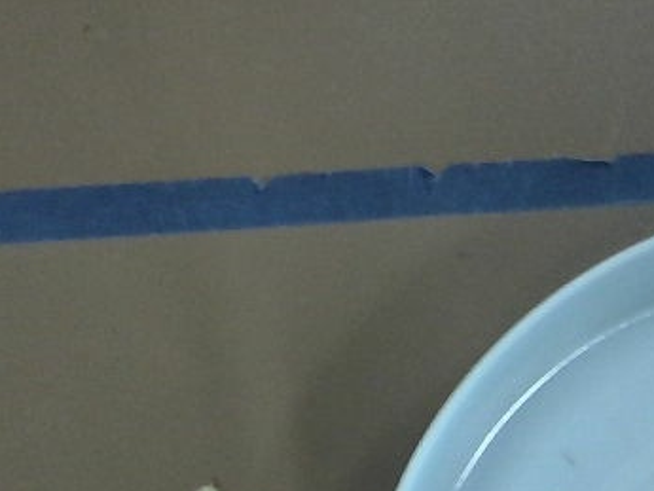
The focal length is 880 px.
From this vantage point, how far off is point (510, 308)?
Roughly 18 centimetres.
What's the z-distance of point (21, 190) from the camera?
Roughly 17 centimetres.
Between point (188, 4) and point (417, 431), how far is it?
Roughly 9 centimetres.
